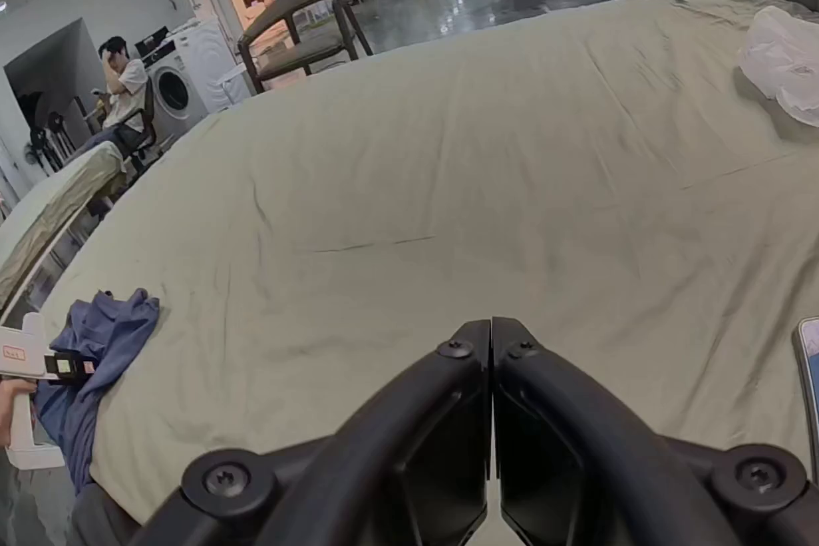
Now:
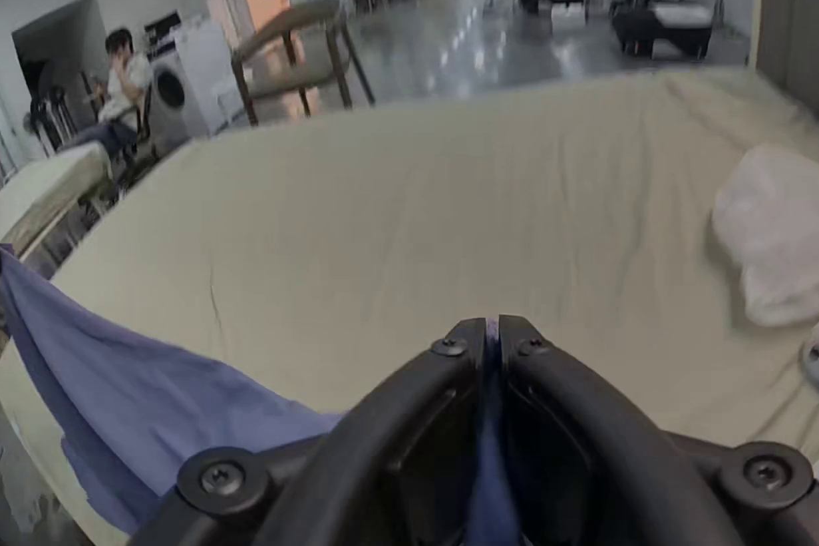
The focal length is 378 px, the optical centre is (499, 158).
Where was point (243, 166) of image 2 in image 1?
[270, 115]
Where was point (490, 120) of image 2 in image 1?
[513, 37]
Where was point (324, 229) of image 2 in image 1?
[370, 132]
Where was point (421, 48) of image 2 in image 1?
[413, 31]
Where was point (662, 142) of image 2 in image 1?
[677, 32]
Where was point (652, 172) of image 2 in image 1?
[674, 49]
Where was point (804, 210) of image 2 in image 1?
[815, 46]
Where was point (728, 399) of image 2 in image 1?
[799, 188]
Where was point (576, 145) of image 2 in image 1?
[600, 41]
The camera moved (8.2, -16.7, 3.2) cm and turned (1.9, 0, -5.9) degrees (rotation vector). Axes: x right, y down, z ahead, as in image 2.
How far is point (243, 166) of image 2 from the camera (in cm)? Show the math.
Same point in image 1: (270, 115)
Lens distortion: too large to triangulate
Depth: about 84.6 cm
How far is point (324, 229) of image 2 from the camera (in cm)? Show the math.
Same point in image 1: (370, 132)
Lens distortion: too large to triangulate
Depth: about 59.3 cm
